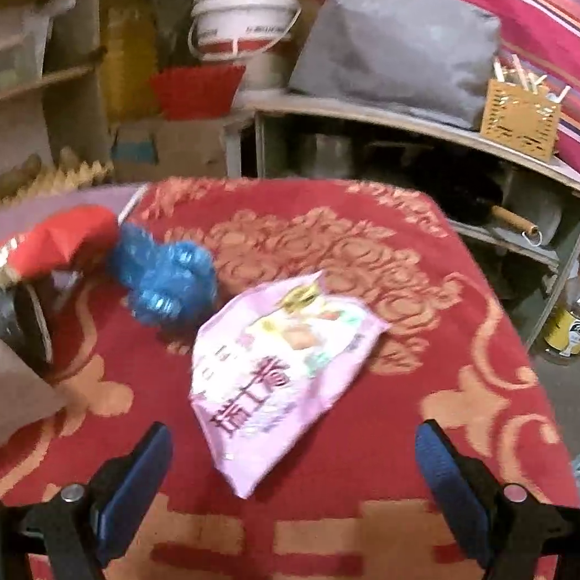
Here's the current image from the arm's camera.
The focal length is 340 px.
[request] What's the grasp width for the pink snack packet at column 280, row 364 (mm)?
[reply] ~70 mm.
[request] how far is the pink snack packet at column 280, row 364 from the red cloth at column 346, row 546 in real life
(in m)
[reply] ~0.086 m.
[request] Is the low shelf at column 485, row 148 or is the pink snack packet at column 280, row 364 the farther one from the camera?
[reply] The low shelf.
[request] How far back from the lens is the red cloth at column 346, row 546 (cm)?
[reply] ~11.5 cm.
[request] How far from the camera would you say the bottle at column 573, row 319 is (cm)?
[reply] ~73.0 cm.
